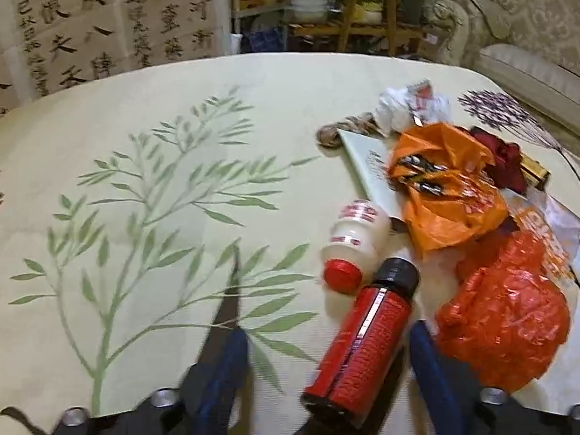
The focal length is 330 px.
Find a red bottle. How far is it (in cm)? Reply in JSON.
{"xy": [361, 346], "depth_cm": 10.6}
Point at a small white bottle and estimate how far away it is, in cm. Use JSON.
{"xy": [356, 239], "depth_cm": 13.8}
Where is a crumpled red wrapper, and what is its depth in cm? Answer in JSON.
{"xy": [507, 314], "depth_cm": 9.9}
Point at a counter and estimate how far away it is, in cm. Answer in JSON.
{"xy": [119, 190], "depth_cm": 18.3}
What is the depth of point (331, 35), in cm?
106.7
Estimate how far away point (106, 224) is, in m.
0.16
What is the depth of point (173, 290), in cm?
14.2
